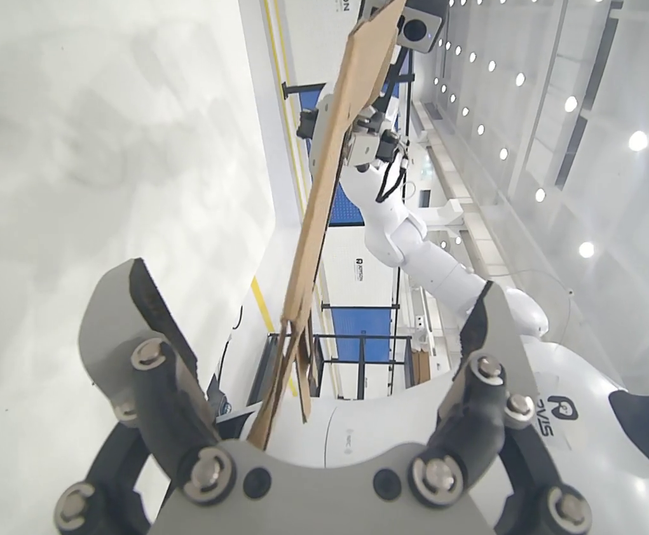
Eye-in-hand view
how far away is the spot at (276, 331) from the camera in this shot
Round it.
8ft or so.
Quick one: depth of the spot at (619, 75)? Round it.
That's 11ft.
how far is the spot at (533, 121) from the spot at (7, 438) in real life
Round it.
The distance is about 20ft.
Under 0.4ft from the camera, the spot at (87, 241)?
no
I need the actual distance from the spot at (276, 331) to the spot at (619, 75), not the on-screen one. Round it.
That's roughly 16ft.
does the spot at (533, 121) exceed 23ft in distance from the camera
no
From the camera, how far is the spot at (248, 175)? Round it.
I'd say 2ft.
